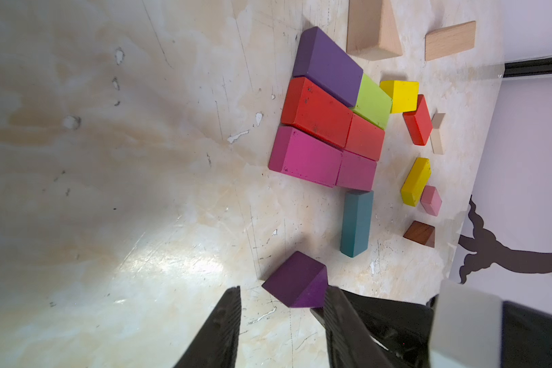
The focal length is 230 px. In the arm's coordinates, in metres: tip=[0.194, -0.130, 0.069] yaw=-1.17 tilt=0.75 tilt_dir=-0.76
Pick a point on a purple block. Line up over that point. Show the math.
Purple block: pixel (323, 63)
Spot straight below the gripper: (214, 245)
Offset right in the image ≈ 0.075 m
Offset up in the image ≈ 0.106 m
Image right, in the arm's axes = (cos(yaw), sin(yaw)) = (cos(-1.17), sin(-1.17)) = (0.390, -0.921)
Image up, in the arm's axes = (-sin(yaw), cos(yaw)) = (0.921, 0.390)
Move = offset right × image right + offset up × image up = 0.075 × (0.390, -0.921) + 0.106 × (0.921, 0.390) = (0.127, -0.028) m
Target = tip + move = (0.194, -0.130) + (0.127, -0.028) = (0.321, -0.158) m
Distance to move = √(0.127² + (-0.028)²) = 0.130 m
Already lined up (within 0.02 m)? 0.130 ≥ 0.02, so no
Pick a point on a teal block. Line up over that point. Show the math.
Teal block: pixel (357, 208)
Spot straight below the gripper: (214, 245)
Offset right in the image ≈ 0.137 m
Offset up in the image ≈ -0.006 m, ignoring height (the point only appears above the landing spot because of the viewpoint)
Image right, in the arm's axes = (cos(yaw), sin(yaw)) = (cos(-1.17), sin(-1.17)) = (0.390, -0.921)
Image up, in the arm's axes = (-sin(yaw), cos(yaw)) = (0.921, 0.390)
Move = offset right × image right + offset up × image up = 0.137 × (0.390, -0.921) + (-0.006) × (0.921, 0.390) = (0.048, -0.129) m
Target = tip + move = (0.194, -0.130) + (0.048, -0.129) = (0.242, -0.259) m
Distance to move = √(0.048² + (-0.129)²) = 0.138 m
Already lined up (within 0.02 m)? 0.138 ≥ 0.02, so no
